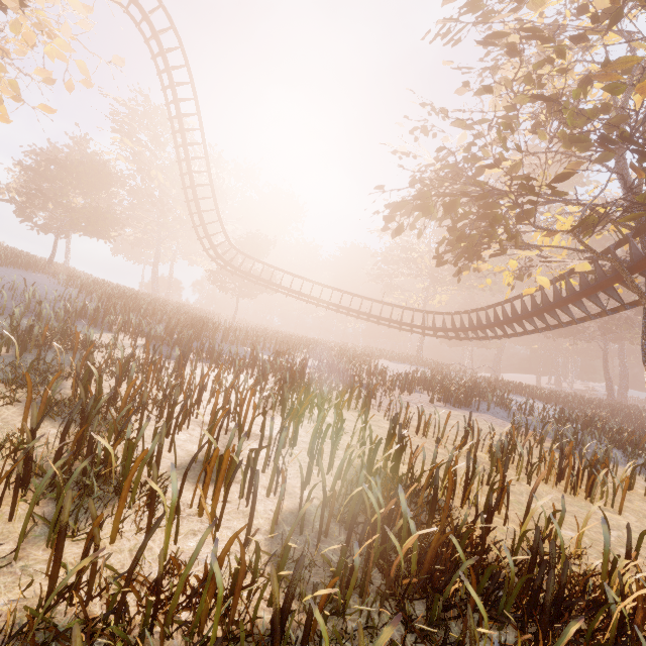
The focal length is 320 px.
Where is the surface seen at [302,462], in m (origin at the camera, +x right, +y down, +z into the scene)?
(-0.43, 2.90, 6.70)

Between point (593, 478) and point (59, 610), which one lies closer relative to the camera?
point (59, 610)

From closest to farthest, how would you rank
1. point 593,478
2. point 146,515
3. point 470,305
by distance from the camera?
point 146,515, point 593,478, point 470,305

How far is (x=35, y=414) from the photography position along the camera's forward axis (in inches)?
167

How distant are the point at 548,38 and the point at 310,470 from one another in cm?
1167

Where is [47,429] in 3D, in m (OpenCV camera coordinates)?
(-4.92, 1.90, 5.77)

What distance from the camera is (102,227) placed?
109 feet

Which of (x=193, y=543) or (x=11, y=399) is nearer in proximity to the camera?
(x=193, y=543)

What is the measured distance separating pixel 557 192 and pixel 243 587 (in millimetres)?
11690

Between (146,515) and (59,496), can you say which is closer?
(59,496)

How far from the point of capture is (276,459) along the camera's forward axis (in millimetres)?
5234

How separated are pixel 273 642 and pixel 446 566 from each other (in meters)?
2.55

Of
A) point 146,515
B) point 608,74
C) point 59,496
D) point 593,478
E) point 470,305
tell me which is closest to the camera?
point 59,496

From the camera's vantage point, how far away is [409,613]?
3.38 m

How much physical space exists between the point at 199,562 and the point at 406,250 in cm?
4007

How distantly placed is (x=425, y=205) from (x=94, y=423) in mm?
10363

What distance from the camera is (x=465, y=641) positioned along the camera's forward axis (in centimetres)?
346

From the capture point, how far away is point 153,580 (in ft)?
9.91

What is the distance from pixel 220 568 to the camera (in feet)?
9.27

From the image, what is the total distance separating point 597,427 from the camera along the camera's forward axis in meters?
18.5

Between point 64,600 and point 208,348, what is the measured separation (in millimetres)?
12803

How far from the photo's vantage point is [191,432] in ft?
22.8

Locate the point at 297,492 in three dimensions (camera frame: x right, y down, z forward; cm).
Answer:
(-44, 290, 554)
